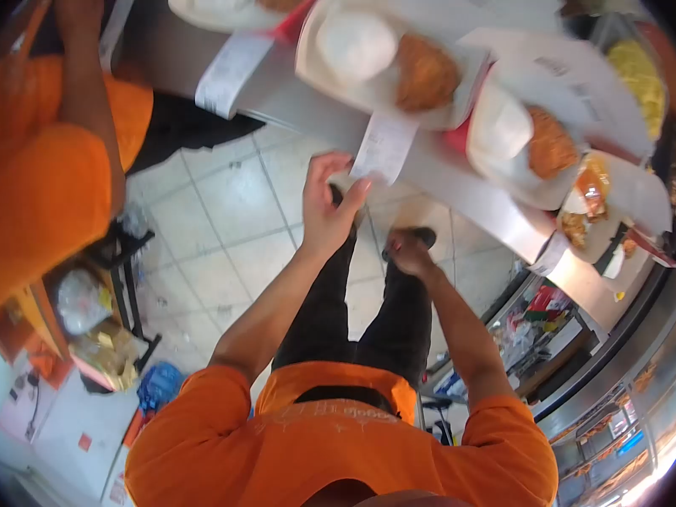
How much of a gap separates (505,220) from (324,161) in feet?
0.890

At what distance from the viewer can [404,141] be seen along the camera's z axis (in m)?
0.279

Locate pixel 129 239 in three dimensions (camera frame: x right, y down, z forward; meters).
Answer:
(-1.243, -0.086, 1.187)

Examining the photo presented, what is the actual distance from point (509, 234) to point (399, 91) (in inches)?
10.32

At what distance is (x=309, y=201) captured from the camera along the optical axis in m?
0.321

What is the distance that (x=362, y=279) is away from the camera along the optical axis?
4.542 feet

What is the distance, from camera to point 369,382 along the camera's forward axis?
48.8 centimetres

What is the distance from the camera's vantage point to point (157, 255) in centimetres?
136.1

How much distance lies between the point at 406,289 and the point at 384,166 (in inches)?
18.43

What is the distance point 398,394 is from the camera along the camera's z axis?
484 mm

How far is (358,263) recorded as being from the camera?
1340 millimetres

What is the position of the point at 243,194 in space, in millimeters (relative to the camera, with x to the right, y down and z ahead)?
(-453, -285, 1165)

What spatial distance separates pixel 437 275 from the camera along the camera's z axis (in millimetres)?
487

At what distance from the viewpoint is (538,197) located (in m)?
0.294

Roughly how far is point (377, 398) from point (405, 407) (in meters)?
0.115

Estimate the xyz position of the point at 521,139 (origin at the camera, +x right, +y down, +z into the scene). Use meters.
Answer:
(0.207, -0.127, 0.217)

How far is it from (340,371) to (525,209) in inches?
17.91
